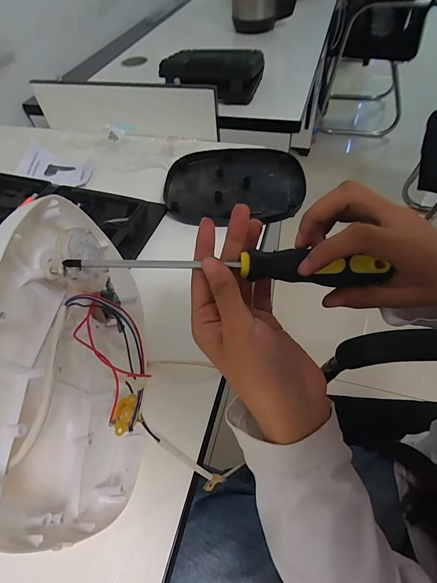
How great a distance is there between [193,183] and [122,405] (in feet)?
1.291

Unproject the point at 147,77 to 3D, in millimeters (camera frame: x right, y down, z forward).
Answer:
(-210, -639, 916)

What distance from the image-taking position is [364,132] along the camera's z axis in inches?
80.83

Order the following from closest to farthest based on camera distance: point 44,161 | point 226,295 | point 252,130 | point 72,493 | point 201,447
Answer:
point 226,295 < point 72,493 < point 201,447 < point 44,161 < point 252,130

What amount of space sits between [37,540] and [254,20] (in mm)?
1315

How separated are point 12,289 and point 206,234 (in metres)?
0.136

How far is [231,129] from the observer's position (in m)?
0.677

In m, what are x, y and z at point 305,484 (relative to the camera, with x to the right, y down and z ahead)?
(0.050, 0.110, 0.175)

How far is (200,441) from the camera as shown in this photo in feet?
0.944

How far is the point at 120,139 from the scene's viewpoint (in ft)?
1.950

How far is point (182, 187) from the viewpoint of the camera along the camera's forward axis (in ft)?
1.693

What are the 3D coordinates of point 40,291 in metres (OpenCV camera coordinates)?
(-0.134, 0.000, 0.232)

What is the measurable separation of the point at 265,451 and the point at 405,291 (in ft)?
0.462

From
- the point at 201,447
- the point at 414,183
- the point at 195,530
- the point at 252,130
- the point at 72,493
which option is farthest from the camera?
the point at 414,183

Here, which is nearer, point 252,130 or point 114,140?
point 114,140

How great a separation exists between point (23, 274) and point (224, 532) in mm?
324

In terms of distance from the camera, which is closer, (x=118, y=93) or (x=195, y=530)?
(x=195, y=530)

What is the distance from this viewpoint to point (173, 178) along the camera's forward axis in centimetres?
52.2

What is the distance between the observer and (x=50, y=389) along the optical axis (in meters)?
0.184

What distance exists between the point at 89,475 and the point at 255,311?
189mm

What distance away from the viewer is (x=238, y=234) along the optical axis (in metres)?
0.211

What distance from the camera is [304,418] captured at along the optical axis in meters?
0.176
